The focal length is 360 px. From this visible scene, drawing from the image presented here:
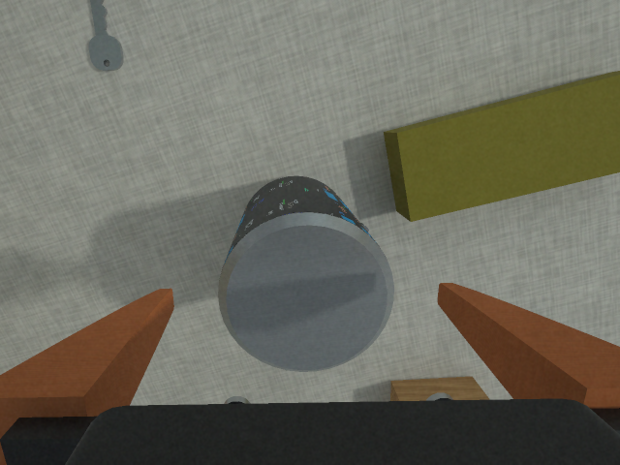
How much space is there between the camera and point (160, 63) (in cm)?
21.4

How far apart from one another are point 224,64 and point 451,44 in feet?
0.455

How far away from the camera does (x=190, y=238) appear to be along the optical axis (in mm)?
249

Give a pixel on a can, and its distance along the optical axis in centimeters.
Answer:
(303, 279), 14.5 centimeters

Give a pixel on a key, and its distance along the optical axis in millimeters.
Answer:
(104, 42), 205 millimeters

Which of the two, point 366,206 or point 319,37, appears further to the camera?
point 366,206

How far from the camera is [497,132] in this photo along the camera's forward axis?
0.218 m

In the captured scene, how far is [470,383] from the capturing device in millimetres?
293

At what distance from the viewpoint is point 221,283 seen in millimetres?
146

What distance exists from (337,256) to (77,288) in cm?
21.7

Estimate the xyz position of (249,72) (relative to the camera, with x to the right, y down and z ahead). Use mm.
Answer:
(-39, -100, 221)

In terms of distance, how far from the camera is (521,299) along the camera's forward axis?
0.934 ft

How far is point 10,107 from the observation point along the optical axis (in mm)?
212

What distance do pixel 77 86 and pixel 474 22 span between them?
24.6 centimetres

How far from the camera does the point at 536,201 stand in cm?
26.3

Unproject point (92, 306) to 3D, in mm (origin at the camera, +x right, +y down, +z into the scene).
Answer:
(-167, 57, 257)

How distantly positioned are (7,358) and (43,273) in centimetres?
8.7

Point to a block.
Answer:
[524, 143]

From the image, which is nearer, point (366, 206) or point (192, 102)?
point (192, 102)
